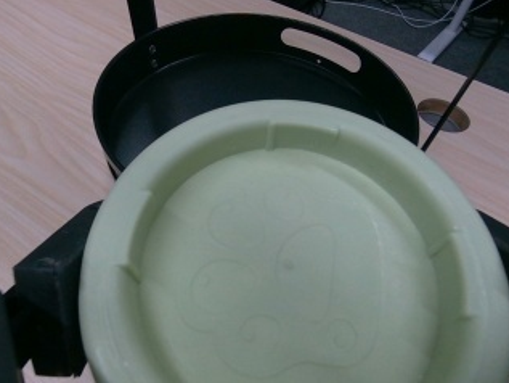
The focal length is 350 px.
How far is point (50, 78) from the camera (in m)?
0.334
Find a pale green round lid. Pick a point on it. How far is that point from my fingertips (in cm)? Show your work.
Where the fingertips would meet: at (271, 210), depth ≈ 11.2 cm
Pale green round lid: at (293, 263), depth ≈ 7.6 cm
Ahead = object depth - fingertip depth = 7.6 - 11.2 = -3.6 cm
Right of the fingertips ≈ 0.2 cm
Down from the fingertips ≈ 0.9 cm
Straight-line distance = √(ahead² + right² + down²) = √((-3.6)² + 0.2² + 0.9²) = 3.7 cm
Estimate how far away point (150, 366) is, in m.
0.060
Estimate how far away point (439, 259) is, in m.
0.073
